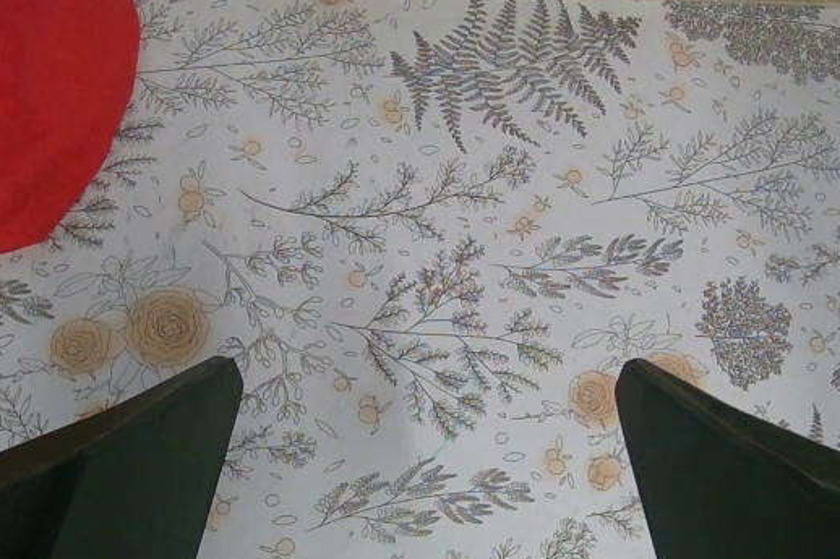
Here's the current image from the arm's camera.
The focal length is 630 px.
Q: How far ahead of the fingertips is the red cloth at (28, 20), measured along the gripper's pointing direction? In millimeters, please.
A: 206 mm.
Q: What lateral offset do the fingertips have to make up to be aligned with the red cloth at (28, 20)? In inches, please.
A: Left 7.5 in.
